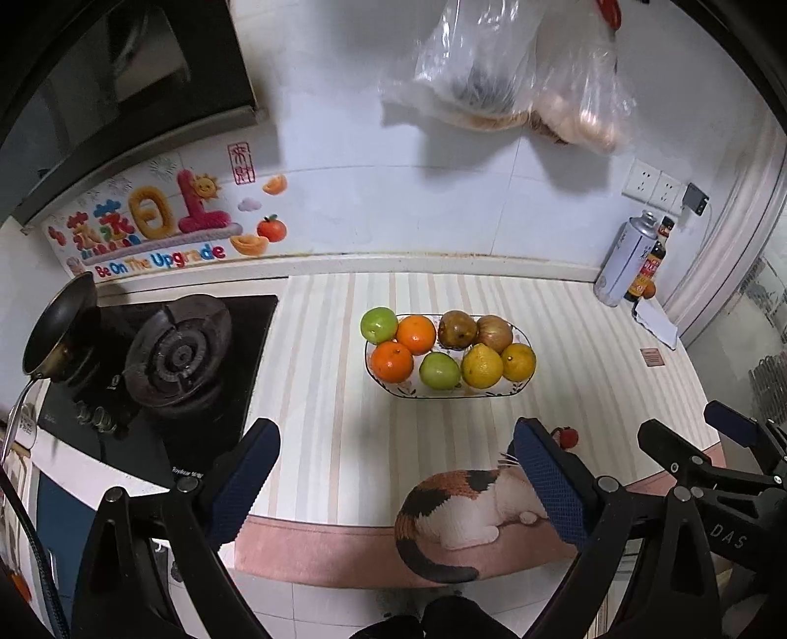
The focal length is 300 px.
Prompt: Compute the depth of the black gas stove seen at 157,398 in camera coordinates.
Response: 0.385m

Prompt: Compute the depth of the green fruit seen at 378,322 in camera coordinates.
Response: 0.444m

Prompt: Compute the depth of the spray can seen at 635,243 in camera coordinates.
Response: 0.457m

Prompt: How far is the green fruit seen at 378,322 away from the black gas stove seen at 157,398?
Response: 0.402m

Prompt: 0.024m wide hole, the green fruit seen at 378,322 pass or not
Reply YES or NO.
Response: NO

